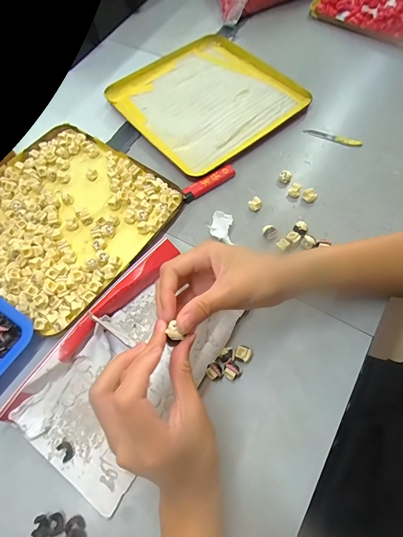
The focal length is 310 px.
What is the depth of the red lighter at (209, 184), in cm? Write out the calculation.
Endpoints: (183, 197), (233, 169)
Physical size ≈ 7.8 cm
Apparent size = √((233 - 183)² + (197 - 169)²) = 57 px
Distance from the camera = focal length · physical size / apparent size = 310 · 7.8 / 57 = 42.4 cm
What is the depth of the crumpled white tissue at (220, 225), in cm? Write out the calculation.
Endpoints: (220, 211), (220, 241)
Physical size ≈ 3.7 cm
Apparent size = 241 - 211 = 30 px
Distance from the camera = focal length · physical size / apparent size = 310 · 3.7 / 30 = 38.2 cm
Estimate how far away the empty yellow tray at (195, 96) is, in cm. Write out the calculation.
Endpoints: (105, 91), (311, 101)
Physical size ≈ 31.8 cm
Apparent size = √((311 - 105)² + (101 - 91)²) = 206 px
Distance from the camera = focal length · physical size / apparent size = 310 · 31.8 / 206 = 47.9 cm
